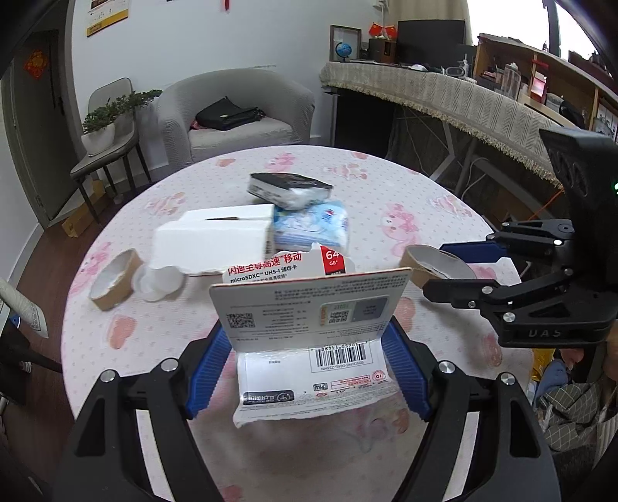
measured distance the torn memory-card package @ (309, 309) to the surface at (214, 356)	44 millimetres
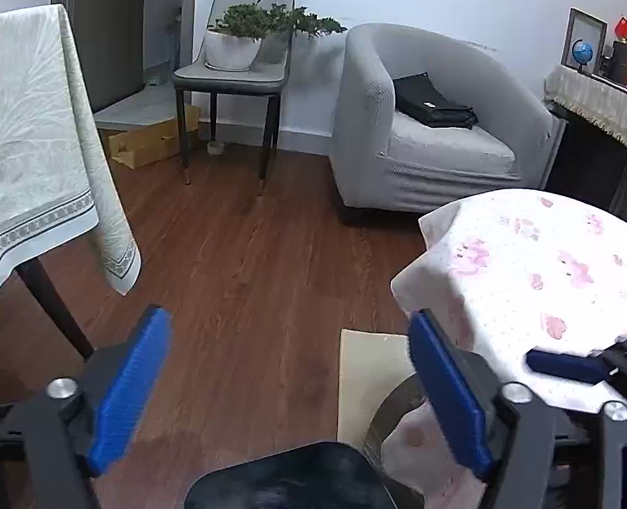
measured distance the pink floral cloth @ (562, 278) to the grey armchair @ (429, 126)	1010 millimetres
